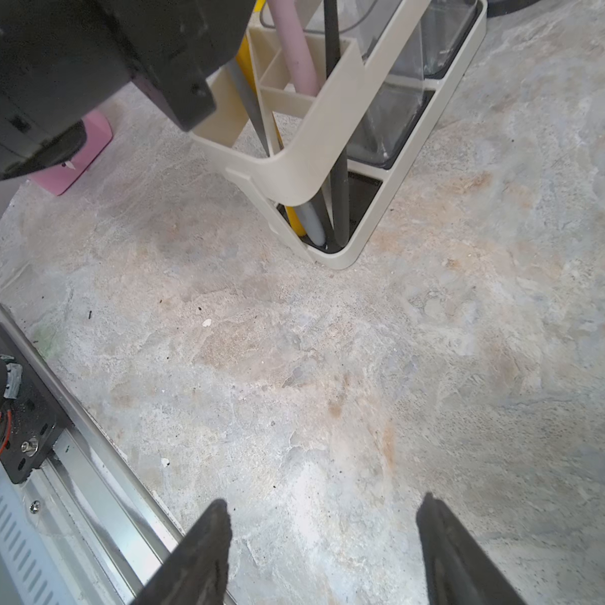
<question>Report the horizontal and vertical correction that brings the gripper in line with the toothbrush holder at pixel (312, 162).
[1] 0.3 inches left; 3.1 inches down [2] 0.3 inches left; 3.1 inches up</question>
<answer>[2]</answer>
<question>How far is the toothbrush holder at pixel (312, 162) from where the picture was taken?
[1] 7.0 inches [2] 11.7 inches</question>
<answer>[1]</answer>
